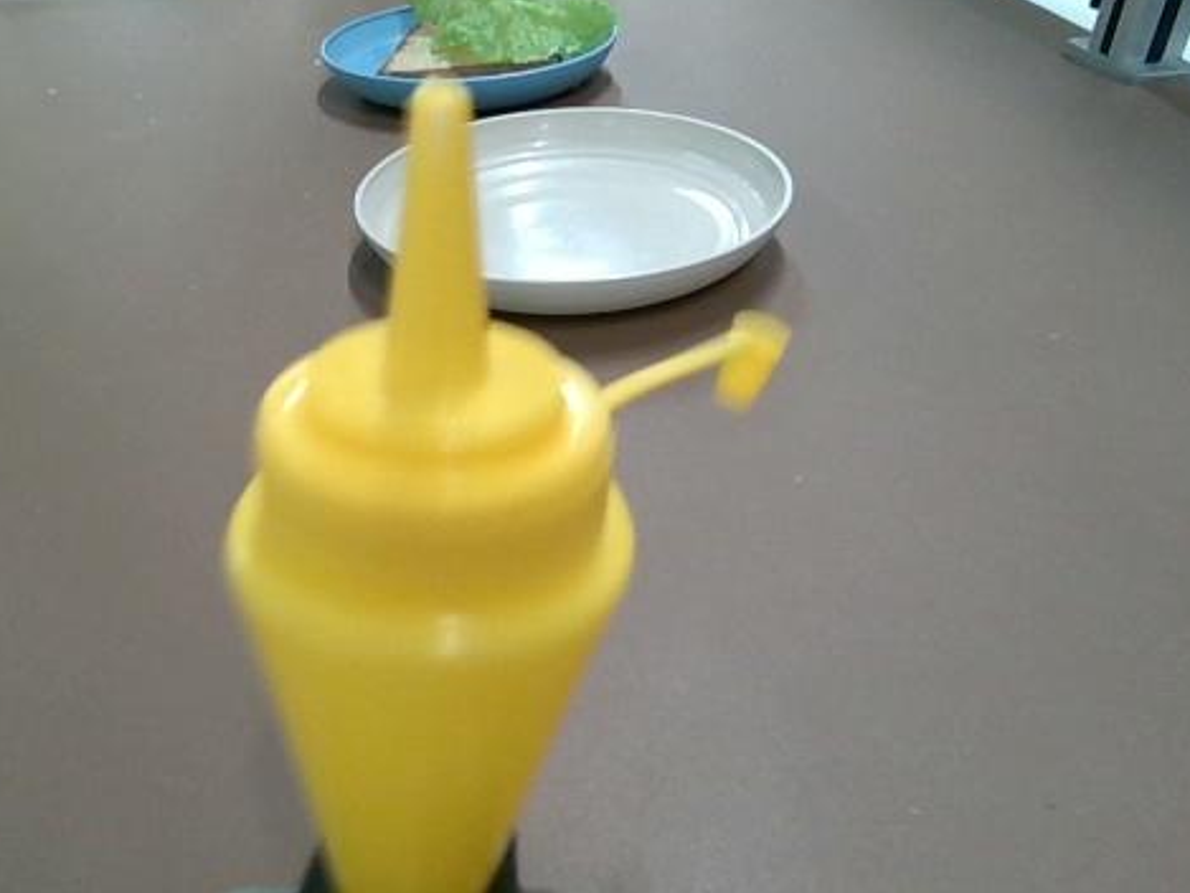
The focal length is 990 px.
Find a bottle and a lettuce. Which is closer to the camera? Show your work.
Bottle: pixel (432, 531), depth ≈ 9.3 cm
Lettuce: pixel (513, 21), depth ≈ 62.3 cm
Comparison: 9.3 < 62.3
Closer: bottle
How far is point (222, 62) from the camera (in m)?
0.737
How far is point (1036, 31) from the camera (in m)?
0.679
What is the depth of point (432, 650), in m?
0.096
